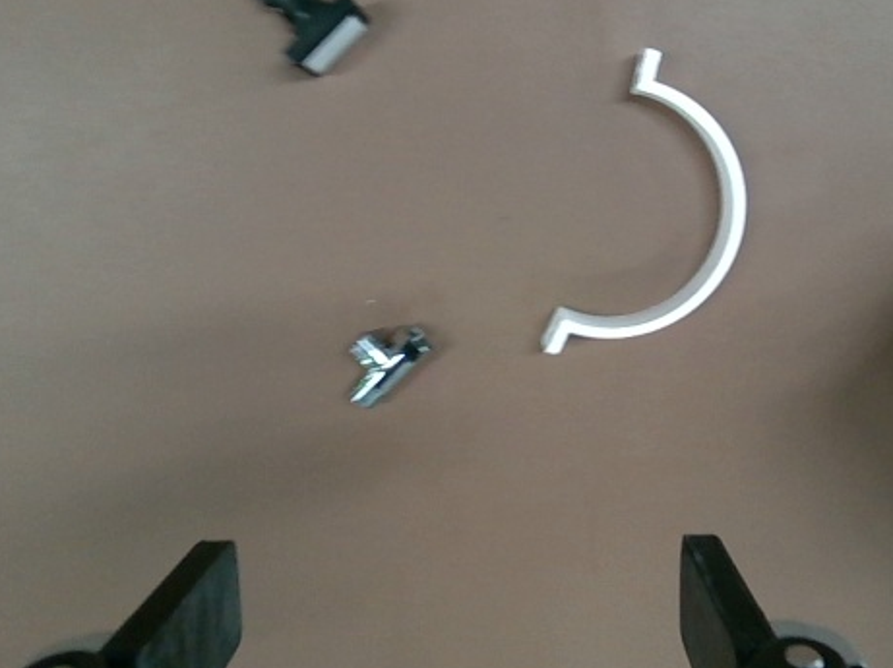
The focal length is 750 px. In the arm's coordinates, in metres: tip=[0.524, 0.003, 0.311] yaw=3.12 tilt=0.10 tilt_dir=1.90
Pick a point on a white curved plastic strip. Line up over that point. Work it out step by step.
White curved plastic strip: pixel (568, 322)
Where the gripper would land: (478, 280)
Offset right in the picture ≈ 0.055 m
Offset up in the picture ≈ -0.025 m
Picture right, in the arm's axes = (cos(yaw), sin(yaw)) = (cos(3.12), sin(3.12)) = (-1.000, 0.022)
Picture up, in the arm's axes = (-sin(yaw), cos(yaw)) = (-0.022, -1.000)
Move = offset right × picture right + offset up × picture up = 0.055 × (-1.000, 0.022) + (-0.025) × (-0.022, -1.000) = (-0.054, 0.026) m
Target = tip + move = (0.524, 0.003) + (-0.054, 0.026) = (0.470, 0.029) m
Distance to move = √((-0.054)² + 0.026²) = 0.060 m
Already lined up (within 0.02 m)? 0.060 ≥ 0.02, so no
